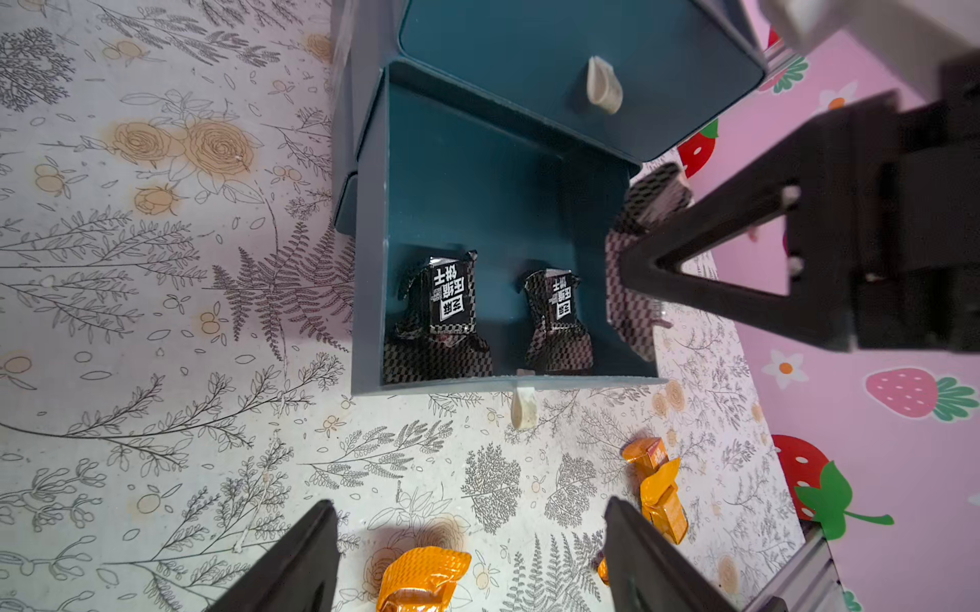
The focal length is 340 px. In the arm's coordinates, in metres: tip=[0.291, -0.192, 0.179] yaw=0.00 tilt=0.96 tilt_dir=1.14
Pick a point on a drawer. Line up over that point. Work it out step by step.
Drawer: pixel (471, 177)
Going straight down, the gripper lands at: (352, 482)
Gap right in the picture ≈ 0.038 m
Gap up in the picture ≈ 0.183 m
Picture right, in the arm's axes = (cos(yaw), sin(yaw)) = (cos(0.00), sin(0.00)) = (1.000, 0.000)
Picture up, in the arm's axes = (-sin(yaw), cos(yaw)) = (0.000, 1.000)
Move = gap right × picture right + gap up × picture up = 0.038 × (1.000, 0.000) + 0.183 × (0.000, 1.000) = (0.038, 0.183) m
Target = tip + move = (0.291, -0.192) + (0.038, 0.183) = (0.329, -0.009) m
Distance to move = √(0.038² + 0.183²) = 0.187 m
Already lined up (within 0.02 m)? 0.187 ≥ 0.02, so no
